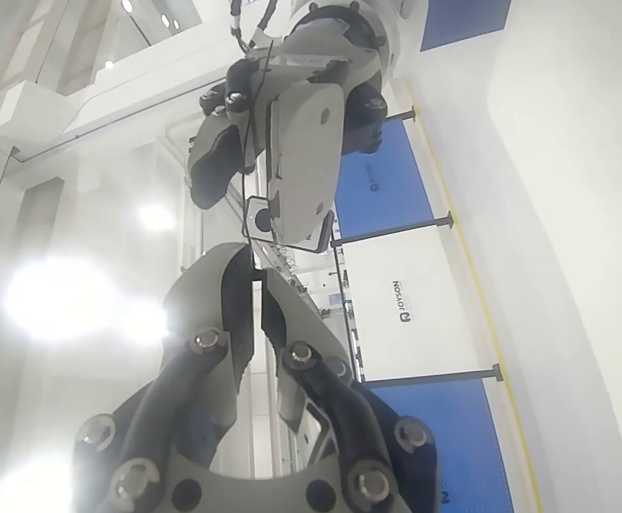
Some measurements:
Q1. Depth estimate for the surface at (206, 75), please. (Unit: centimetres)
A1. Somewhere near 430.3 cm.

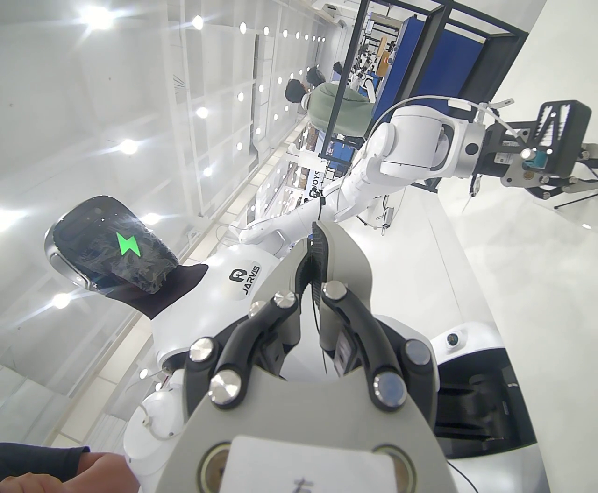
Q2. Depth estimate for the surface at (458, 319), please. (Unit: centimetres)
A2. Somewhere near 129.6 cm.

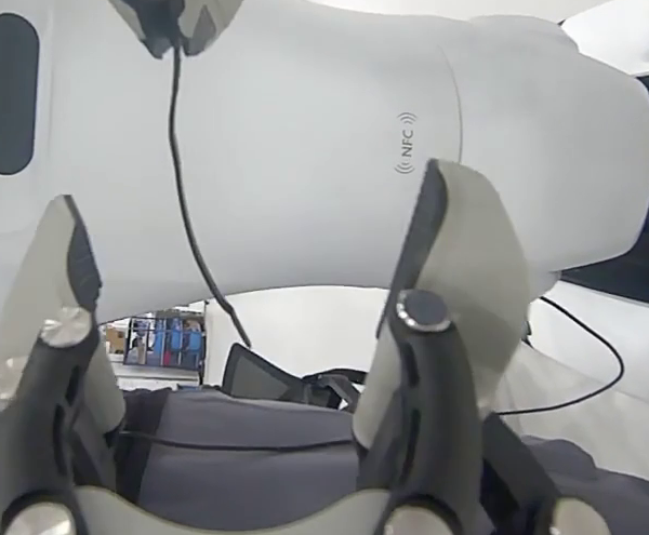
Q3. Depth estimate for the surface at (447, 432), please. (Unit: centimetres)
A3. Somewhere near 7.7 cm.

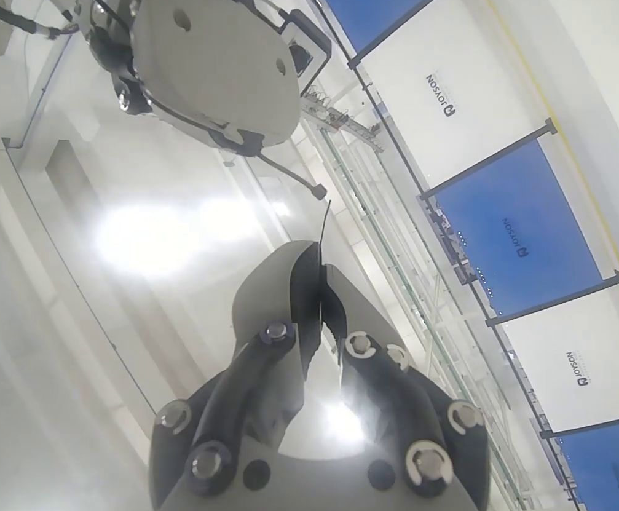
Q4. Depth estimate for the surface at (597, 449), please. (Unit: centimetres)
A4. Somewhere near 261.3 cm.

